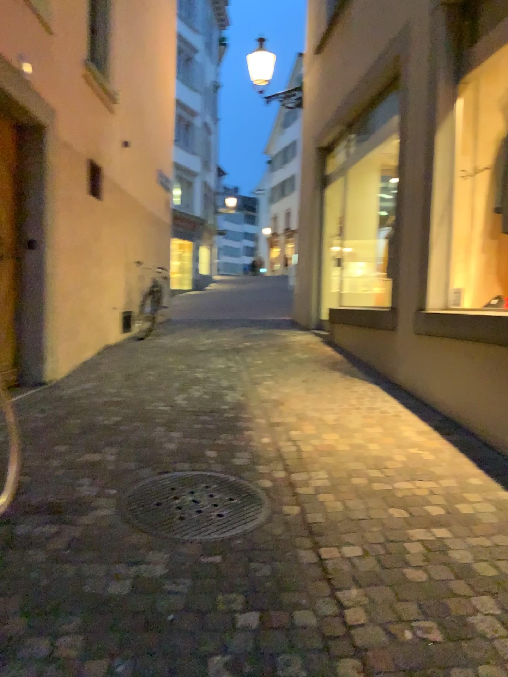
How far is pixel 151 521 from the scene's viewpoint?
97.4 inches

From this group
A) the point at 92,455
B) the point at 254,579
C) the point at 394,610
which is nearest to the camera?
the point at 394,610

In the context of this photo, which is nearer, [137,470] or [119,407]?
[137,470]

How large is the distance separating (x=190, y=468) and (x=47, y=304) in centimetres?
221

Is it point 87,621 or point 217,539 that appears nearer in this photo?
point 87,621

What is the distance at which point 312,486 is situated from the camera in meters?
2.92

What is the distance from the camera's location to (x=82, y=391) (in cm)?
435

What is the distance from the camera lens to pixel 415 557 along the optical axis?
2.24 m

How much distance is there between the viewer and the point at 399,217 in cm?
455

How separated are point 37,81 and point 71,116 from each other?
0.49 m

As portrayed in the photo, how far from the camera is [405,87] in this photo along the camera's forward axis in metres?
4.42

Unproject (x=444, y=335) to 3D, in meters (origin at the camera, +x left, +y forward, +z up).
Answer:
(-1.32, 3.90, -0.03)

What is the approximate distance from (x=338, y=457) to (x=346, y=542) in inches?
37.8

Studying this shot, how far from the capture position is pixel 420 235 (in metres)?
4.47

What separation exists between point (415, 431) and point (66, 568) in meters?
2.43

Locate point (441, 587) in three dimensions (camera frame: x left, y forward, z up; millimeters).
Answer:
(-683, 2043, -926)

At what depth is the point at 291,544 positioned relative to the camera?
234cm

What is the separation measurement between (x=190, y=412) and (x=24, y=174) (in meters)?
2.26

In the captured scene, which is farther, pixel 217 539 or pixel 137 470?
pixel 137 470

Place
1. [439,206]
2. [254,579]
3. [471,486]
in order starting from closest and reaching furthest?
1. [254,579]
2. [471,486]
3. [439,206]

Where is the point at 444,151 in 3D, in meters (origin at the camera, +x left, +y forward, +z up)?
(-1.49, 4.39, 1.40)

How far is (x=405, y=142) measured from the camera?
4.48 meters

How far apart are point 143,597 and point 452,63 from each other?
169 inches
